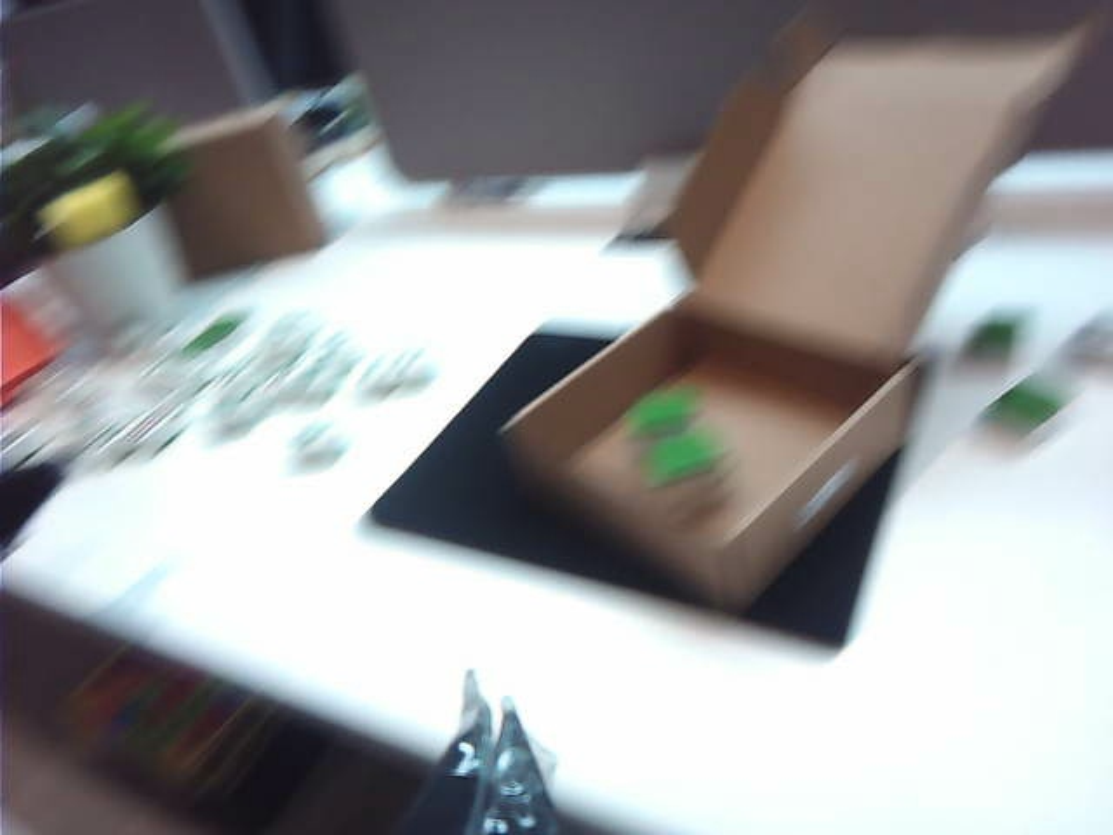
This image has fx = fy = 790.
### Toward which side of the image, left or right, must the potted plant move to be horizontally centred?
right

### Is the brown box near x=254, y=181 too big across to fit between gripper fingers set to 430 millimetres? (yes/no)
no

### Could you work out how the brown box near x=254, y=181 must move to reach the potted plant near x=106, y=207, in terms of the camera's left/right, up/down and forward/back? In millimetres, please. Roughly is fine. Count right and down and forward as positive.
-116, 70, -136

